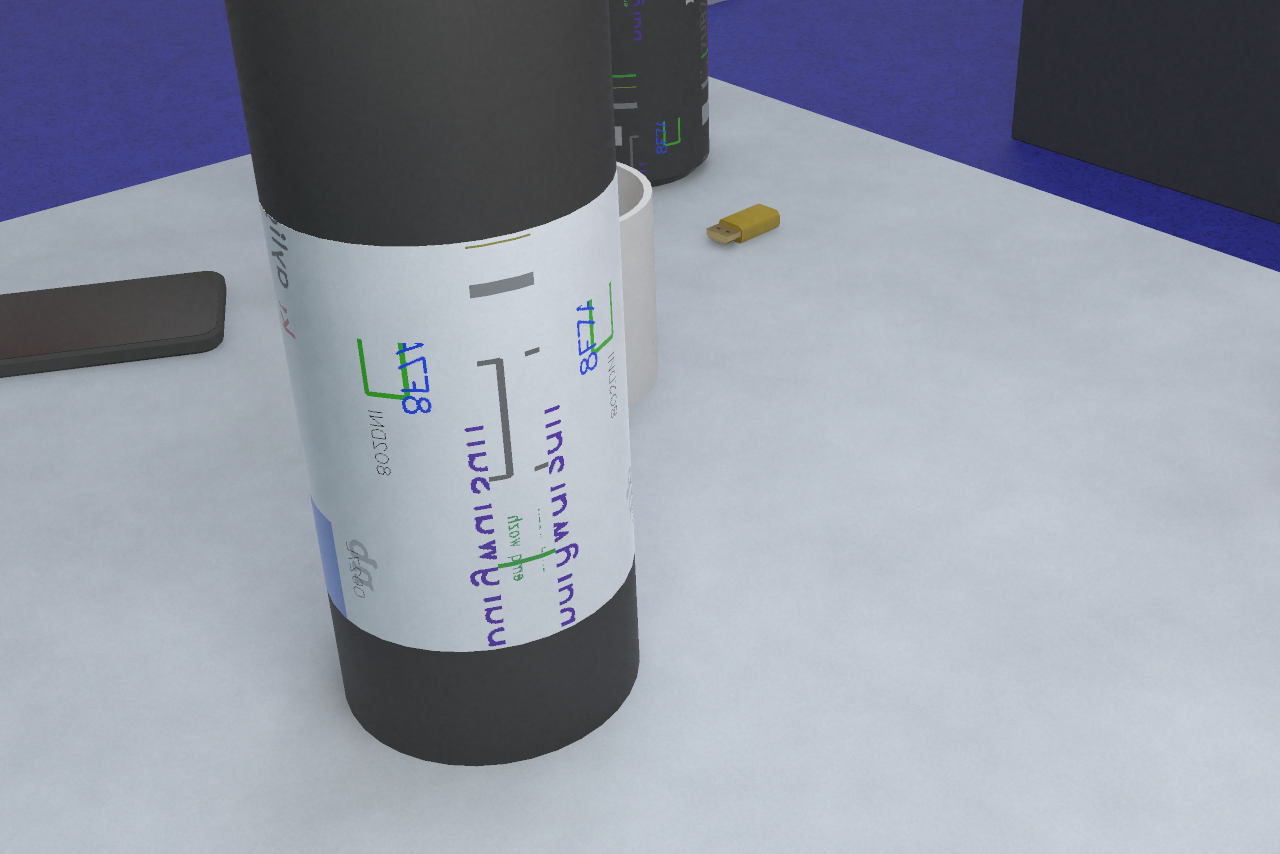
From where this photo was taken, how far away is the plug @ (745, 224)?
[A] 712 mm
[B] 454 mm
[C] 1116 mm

[A] 712 mm

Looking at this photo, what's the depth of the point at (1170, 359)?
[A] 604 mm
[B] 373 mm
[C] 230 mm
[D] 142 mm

[A] 604 mm

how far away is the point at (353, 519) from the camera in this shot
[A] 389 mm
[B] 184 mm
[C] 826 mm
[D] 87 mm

[A] 389 mm

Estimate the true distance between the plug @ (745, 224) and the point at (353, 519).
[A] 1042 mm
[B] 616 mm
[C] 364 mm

[C] 364 mm

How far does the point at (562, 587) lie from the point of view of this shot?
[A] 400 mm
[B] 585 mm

[A] 400 mm

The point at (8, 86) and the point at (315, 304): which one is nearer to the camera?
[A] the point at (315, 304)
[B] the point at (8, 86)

[A] the point at (315, 304)

